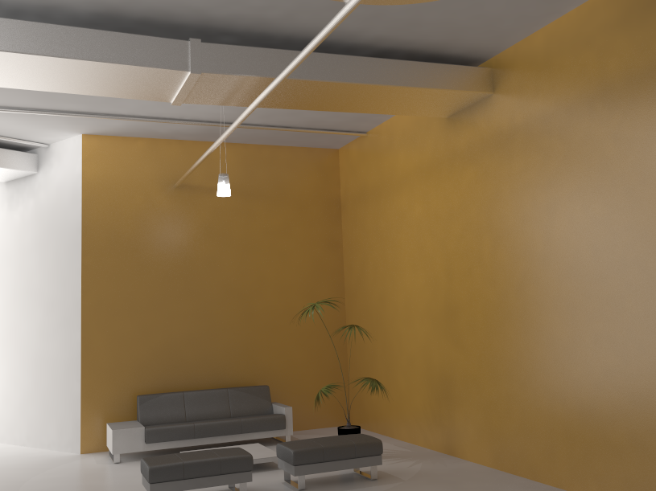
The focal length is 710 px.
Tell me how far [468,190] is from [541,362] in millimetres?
2207

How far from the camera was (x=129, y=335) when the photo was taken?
33.8ft

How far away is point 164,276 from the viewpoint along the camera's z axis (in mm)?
10587

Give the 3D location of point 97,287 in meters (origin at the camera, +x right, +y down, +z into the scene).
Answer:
(-3.27, 0.59, 10.22)

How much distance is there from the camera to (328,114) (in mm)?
9818

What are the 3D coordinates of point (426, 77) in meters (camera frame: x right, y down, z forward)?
(1.04, -1.78, 7.49)

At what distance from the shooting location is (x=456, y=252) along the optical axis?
8517mm

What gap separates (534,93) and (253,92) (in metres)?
2.86

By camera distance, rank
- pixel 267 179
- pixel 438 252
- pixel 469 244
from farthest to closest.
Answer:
1. pixel 267 179
2. pixel 438 252
3. pixel 469 244

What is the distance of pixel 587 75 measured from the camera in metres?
6.45

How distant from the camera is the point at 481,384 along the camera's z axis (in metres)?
8.05

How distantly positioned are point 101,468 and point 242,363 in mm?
2696

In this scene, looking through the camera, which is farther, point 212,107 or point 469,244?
point 212,107

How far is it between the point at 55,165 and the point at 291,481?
240 inches

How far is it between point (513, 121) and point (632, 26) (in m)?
1.74

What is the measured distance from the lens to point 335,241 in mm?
11671

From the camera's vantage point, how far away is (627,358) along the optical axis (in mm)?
6047

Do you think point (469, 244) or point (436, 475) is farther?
point (469, 244)

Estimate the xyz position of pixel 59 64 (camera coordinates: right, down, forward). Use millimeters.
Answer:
(-2360, -1596, 6286)

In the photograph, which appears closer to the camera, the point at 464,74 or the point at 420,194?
the point at 464,74

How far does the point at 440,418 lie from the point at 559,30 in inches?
188

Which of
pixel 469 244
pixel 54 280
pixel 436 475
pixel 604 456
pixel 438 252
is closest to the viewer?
pixel 604 456

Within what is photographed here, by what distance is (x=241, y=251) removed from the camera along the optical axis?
11.1 m
